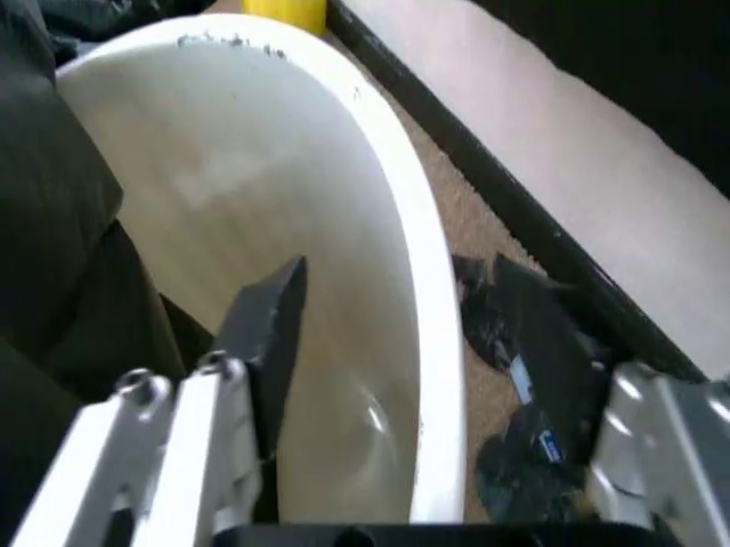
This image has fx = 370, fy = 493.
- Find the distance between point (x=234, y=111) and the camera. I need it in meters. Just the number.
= 0.158
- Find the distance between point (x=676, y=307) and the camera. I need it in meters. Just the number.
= 0.249
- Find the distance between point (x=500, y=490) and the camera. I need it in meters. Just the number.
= 0.309
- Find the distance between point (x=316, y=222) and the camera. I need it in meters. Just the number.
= 0.177
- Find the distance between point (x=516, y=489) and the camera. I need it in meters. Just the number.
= 0.306
